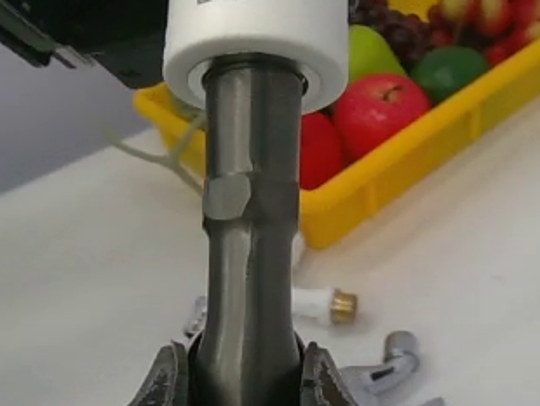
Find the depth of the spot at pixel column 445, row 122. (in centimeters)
52.5 centimeters

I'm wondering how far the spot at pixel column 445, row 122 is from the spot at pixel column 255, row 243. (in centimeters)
42.7 centimeters

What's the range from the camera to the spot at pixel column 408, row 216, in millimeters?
533 millimeters

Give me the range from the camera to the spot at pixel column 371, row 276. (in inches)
19.2 inches

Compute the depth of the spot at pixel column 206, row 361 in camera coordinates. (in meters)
0.125 meters

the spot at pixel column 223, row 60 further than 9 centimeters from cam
Yes

